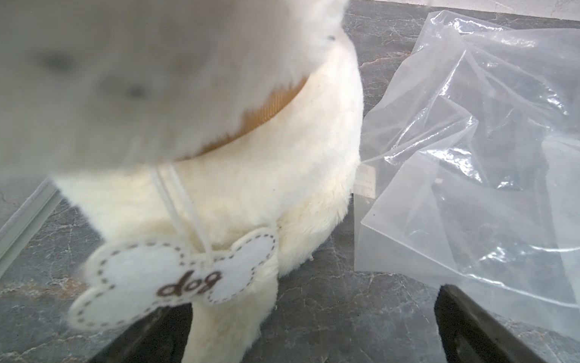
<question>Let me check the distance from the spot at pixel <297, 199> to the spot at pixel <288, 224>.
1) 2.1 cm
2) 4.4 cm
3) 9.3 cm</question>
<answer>1)</answer>
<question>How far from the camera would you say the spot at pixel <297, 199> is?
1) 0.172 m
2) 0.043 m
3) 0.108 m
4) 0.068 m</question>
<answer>3)</answer>
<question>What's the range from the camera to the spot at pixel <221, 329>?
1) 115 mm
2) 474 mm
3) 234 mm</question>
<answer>1)</answer>
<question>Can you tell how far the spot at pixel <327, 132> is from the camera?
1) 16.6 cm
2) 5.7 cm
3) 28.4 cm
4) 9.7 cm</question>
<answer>4)</answer>
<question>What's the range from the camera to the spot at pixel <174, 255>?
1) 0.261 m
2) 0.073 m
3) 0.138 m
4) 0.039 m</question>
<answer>2)</answer>
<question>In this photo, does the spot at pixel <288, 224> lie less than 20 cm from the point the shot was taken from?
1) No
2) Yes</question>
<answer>2)</answer>
